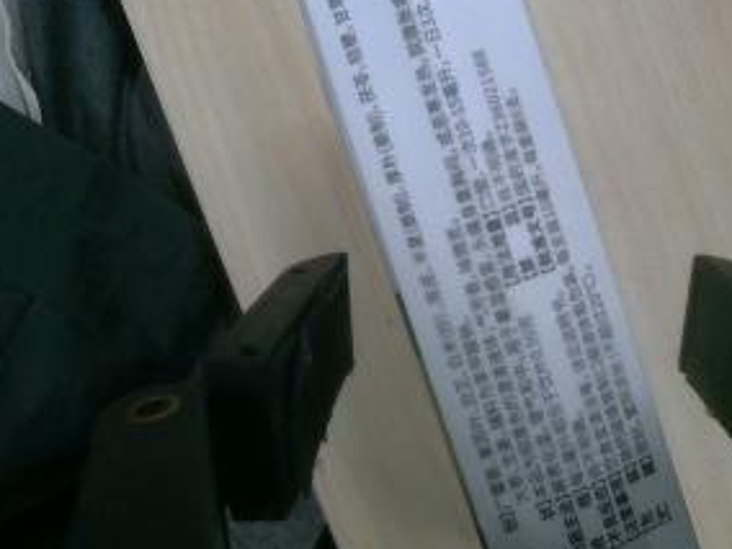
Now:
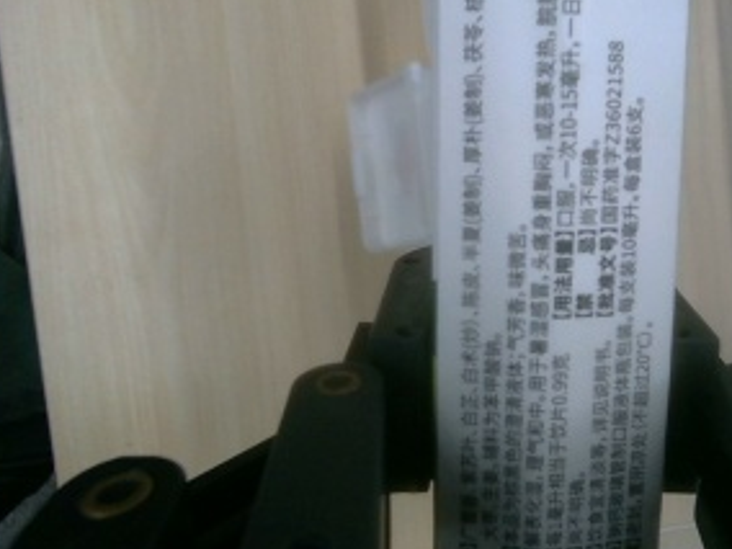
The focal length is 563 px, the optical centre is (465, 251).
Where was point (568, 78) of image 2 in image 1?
moved
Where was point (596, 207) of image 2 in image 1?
moved
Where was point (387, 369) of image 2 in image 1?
on the gripper
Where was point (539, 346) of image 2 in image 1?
moved
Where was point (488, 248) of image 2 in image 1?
moved
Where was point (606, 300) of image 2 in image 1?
moved
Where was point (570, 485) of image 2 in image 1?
moved
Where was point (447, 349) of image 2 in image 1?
moved
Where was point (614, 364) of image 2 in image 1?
moved
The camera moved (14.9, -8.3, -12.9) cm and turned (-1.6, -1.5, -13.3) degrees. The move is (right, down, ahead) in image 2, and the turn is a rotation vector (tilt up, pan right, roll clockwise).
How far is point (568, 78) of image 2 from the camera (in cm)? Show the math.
In image 1: it moved, so can't triangulate
Estimated depth ≈ 6.5 cm
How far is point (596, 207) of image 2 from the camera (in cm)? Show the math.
In image 1: it moved, so can't triangulate
Estimated depth ≈ 6.8 cm
